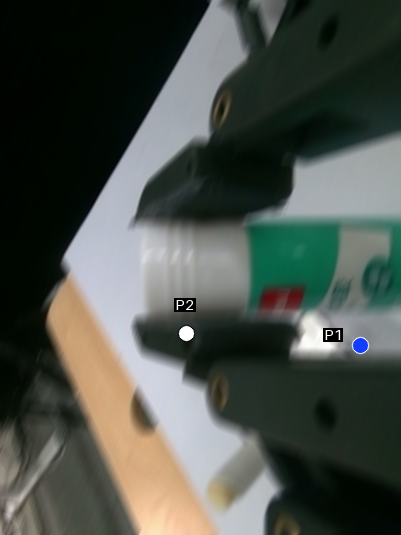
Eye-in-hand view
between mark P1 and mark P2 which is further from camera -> In terms of distance to the camera, between mark P1 and mark P2 the larger belongs to mark P1.
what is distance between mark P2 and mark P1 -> Mark P2 and mark P1 sit about 7 in from each other.
